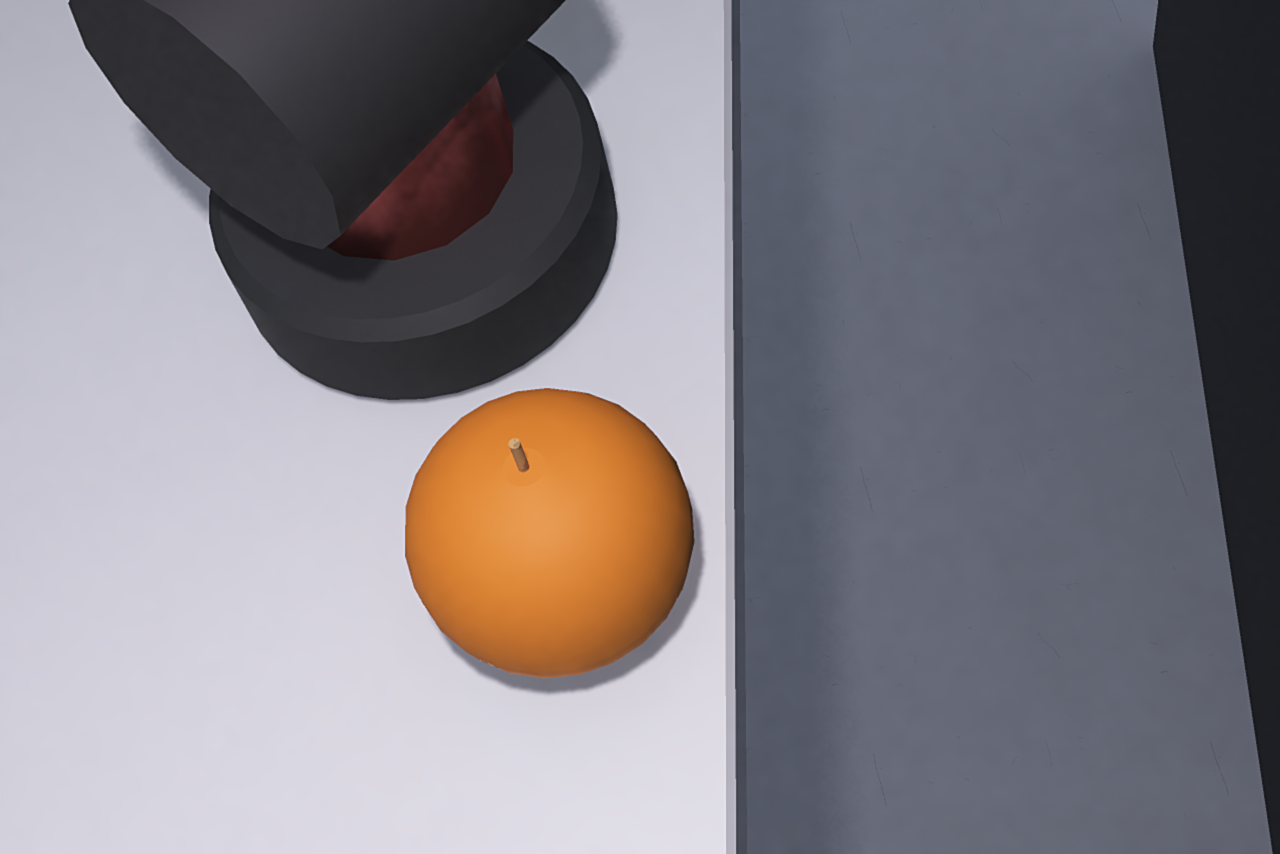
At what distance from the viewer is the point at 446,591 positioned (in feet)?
1.374

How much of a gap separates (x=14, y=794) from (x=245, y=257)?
0.459 ft

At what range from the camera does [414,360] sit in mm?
480

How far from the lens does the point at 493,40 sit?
1.422 feet

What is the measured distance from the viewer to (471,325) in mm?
473

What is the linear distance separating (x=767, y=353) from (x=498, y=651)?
114.5 centimetres

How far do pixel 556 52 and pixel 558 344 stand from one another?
9.9cm

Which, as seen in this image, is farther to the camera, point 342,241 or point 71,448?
point 71,448

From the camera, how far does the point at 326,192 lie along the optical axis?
413 millimetres

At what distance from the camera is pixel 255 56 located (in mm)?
394

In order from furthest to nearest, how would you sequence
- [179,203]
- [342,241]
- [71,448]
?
1. [179,203]
2. [71,448]
3. [342,241]

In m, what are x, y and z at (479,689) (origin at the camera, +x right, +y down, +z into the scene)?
(-0.037, 0.061, 0.456)

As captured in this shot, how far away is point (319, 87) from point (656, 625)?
137 mm

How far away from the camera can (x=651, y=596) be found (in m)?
0.421

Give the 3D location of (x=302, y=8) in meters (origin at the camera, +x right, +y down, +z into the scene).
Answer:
(-0.069, -0.085, 0.399)

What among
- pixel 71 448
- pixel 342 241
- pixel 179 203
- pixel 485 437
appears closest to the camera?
pixel 485 437

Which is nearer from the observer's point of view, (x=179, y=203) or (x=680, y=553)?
(x=680, y=553)

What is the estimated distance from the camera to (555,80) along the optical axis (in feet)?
1.644

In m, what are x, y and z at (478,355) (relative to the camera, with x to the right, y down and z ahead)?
(-0.040, -0.018, 0.484)

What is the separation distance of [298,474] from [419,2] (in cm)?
13.6

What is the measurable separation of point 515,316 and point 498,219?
0.96 inches

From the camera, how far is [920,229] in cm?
159.4
